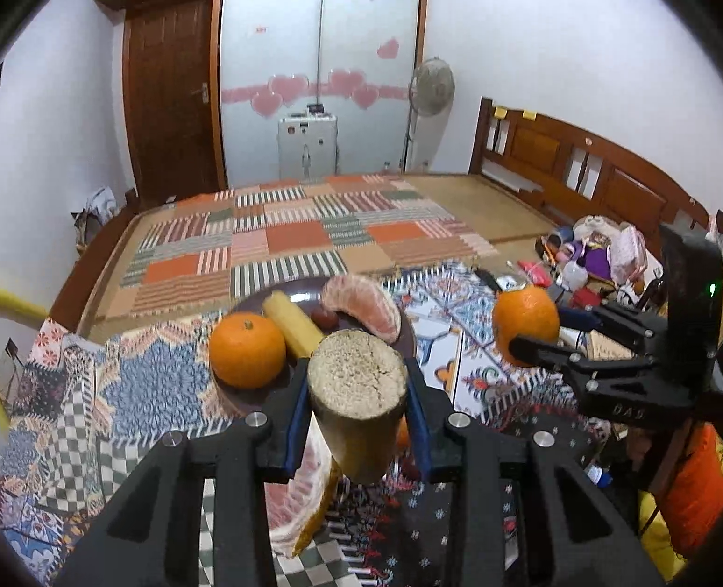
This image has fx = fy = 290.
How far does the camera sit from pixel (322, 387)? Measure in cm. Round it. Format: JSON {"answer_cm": 9}
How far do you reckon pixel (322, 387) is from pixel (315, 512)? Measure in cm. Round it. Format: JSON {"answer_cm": 12}
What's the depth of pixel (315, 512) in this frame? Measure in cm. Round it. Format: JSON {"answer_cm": 14}
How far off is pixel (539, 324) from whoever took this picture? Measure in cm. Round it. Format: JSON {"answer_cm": 16}
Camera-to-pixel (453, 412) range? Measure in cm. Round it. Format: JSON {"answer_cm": 8}
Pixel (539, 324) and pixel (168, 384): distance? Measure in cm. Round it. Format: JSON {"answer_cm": 32}
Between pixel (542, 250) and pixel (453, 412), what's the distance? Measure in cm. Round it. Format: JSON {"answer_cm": 99}
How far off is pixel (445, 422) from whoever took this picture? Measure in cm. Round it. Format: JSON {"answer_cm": 7}
